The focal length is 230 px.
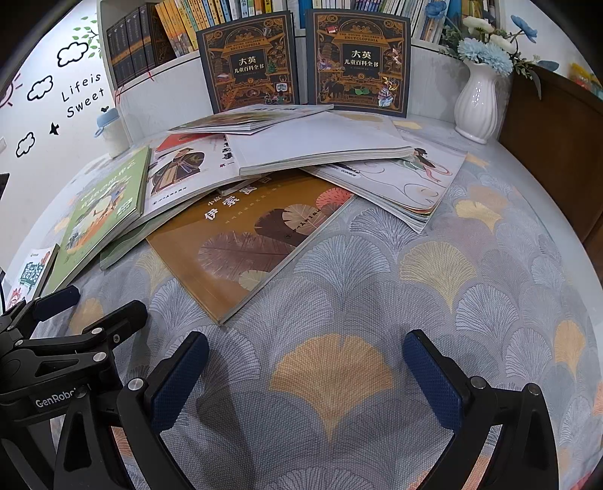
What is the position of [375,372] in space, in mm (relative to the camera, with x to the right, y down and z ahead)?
(34, 49, 98)

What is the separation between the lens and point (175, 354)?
8.1 cm

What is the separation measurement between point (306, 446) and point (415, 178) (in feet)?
0.667

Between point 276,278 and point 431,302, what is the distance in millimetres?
90

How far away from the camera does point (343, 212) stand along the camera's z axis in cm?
16.3

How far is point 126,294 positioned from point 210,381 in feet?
0.320

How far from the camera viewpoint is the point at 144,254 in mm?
157

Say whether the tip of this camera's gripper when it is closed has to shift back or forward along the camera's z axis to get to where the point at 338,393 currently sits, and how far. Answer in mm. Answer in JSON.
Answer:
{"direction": "back", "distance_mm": 35}

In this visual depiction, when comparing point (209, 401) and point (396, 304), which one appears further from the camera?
point (396, 304)

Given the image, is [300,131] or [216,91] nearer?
[300,131]

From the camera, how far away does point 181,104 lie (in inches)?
16.12

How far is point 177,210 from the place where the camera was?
6.80 inches

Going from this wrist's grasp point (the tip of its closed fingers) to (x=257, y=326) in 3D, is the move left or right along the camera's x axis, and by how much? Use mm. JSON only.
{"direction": "left", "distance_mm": 25}

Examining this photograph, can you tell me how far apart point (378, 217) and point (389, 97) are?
1.201 ft

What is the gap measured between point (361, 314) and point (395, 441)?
68 millimetres

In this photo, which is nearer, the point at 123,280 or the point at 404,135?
the point at 123,280

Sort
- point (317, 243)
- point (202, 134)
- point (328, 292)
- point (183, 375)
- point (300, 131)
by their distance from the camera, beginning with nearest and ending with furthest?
point (183, 375), point (328, 292), point (317, 243), point (300, 131), point (202, 134)

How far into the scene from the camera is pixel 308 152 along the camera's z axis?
0.168 metres

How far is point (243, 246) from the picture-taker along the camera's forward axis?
0.485 ft

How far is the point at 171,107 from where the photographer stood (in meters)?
0.414

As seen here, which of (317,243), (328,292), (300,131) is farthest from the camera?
(300,131)

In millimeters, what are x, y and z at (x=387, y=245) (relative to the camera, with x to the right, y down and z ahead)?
(54, -14, 142)

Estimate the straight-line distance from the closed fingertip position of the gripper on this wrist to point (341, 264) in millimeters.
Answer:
44

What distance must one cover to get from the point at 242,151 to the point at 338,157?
8.2cm

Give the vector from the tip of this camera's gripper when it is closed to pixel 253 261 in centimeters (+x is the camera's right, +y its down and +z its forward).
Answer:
(-3.1, -4.0, 1.0)

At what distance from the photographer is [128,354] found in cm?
10.7

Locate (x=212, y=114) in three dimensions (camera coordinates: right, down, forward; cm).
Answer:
(-21.7, -36.6, 43.8)
